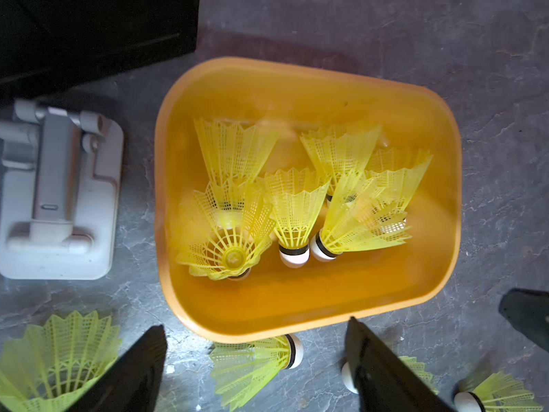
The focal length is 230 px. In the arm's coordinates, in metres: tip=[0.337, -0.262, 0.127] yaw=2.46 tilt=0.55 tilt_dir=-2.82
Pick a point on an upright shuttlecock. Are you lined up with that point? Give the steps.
Upright shuttlecock: pixel (231, 255)
Spot straight below the gripper: (224, 279)
Offset right in the image: about 0.006 m
Offset up in the image: about 0.013 m
Image right, in the arm's axes = (cos(yaw), sin(yaw)) = (cos(2.46), sin(2.46)) = (-0.777, 0.630)
Image up, in the arm's axes = (-sin(yaw), cos(yaw)) = (-0.630, -0.777)
Move = offset right * image right + offset up * image up = 0.006 * (-0.777, 0.630) + 0.013 * (-0.630, -0.777) = (-0.013, -0.006) m
Target = tip + move = (0.337, -0.262) + (-0.013, -0.006) = (0.324, -0.268) m
Distance to move = sqrt((-0.013)^2 + (-0.006)^2) = 0.014 m
Lined up (within 0.02 m)? 0.014 < 0.02, so yes
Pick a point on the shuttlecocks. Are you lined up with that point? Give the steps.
Shuttlecocks: pixel (294, 211)
Spot straight below the gripper: (224, 279)
Offset right in the image: about 0.049 m
Offset up in the image: about 0.045 m
Image right, in the arm's axes = (cos(yaw), sin(yaw)) = (cos(2.46), sin(2.46)) = (-0.777, 0.630)
Image up, in the arm's axes = (-sin(yaw), cos(yaw)) = (-0.630, -0.777)
Move = offset right * image right + offset up * image up = 0.049 * (-0.777, 0.630) + 0.045 * (-0.630, -0.777) = (-0.066, -0.004) m
Target = tip + move = (0.337, -0.262) + (-0.066, -0.004) = (0.271, -0.266) m
Distance to move = sqrt((-0.066)^2 + (-0.004)^2) = 0.066 m
Lined up (within 0.02 m)? 0.066 >= 0.02, so no
